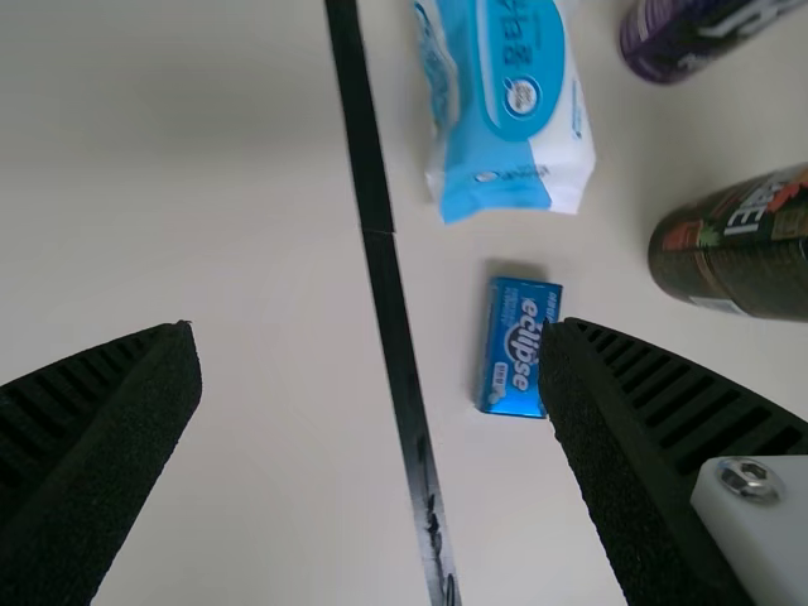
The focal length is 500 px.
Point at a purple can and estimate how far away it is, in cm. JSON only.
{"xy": [672, 38], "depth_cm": 26.3}
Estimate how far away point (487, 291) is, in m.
0.297
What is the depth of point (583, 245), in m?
0.303
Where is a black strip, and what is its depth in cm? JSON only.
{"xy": [433, 527], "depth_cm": 29.6}
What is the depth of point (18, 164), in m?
0.265
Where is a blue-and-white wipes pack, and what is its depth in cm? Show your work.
Position in the image: (511, 148)
Edge pixels: (432, 111), (582, 100)
Span in pixels = sqrt((582 - 432)^2 + (111 - 100)^2) = 150 px
Physical span ≈ 8.0 cm
Depth = focal length * physical span / span in pixels = 500 * 8.0 / 150 = 26.7 cm
